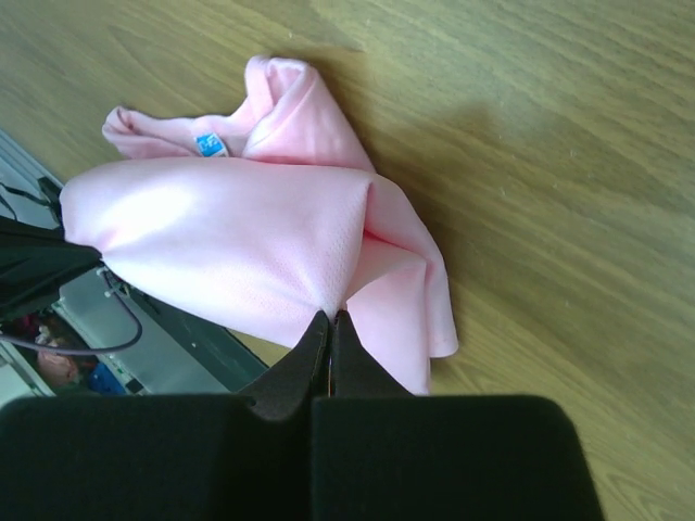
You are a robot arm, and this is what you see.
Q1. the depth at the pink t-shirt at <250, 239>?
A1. 16.8 centimeters.

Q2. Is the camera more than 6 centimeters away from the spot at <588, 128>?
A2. yes

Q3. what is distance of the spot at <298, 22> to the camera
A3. Maybe 18.1 centimeters.

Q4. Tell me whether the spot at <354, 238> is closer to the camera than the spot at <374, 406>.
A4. no

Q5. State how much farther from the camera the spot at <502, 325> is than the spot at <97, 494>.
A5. 17.4 centimeters, approximately.

